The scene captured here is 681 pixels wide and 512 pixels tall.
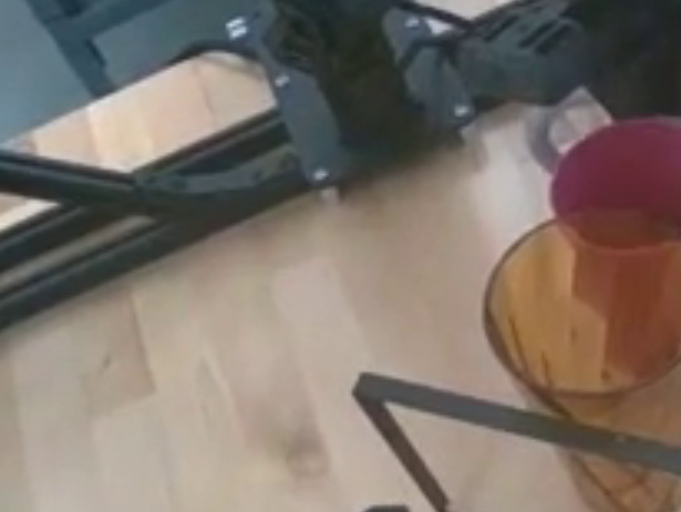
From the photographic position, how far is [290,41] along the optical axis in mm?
748

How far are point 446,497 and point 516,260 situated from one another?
172mm

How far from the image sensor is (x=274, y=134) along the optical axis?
82.3cm

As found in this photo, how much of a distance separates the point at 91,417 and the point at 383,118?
281 mm

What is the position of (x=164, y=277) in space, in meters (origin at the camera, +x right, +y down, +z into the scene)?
(-0.120, 0.017, 0.793)

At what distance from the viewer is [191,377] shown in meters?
0.730

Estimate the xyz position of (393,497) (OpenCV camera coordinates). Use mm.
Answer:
(32, 140, 623)

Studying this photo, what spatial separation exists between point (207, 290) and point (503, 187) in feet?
0.706

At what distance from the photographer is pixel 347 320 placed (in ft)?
2.342

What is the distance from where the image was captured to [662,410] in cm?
42.6

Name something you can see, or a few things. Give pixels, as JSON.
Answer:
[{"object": "shorter red cup", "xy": [629, 187]}, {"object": "tall amber translucent tumbler", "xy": [599, 364]}]

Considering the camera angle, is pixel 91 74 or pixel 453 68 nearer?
pixel 453 68

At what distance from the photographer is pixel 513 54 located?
472 mm

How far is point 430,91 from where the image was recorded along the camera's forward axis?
0.775 m

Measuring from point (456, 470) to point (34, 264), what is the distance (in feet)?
1.279

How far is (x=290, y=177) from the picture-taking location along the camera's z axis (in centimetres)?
79.1

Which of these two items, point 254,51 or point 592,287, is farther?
point 254,51

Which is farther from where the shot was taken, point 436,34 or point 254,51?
point 254,51
